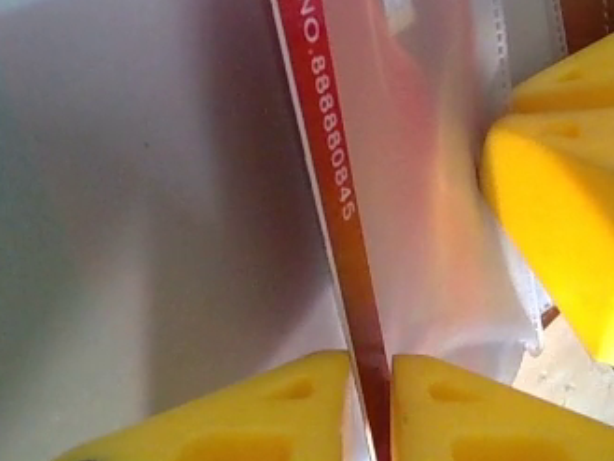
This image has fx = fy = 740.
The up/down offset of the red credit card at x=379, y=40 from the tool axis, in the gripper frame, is 1.5 inches up.
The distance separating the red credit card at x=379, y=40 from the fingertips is 1.8 inches.
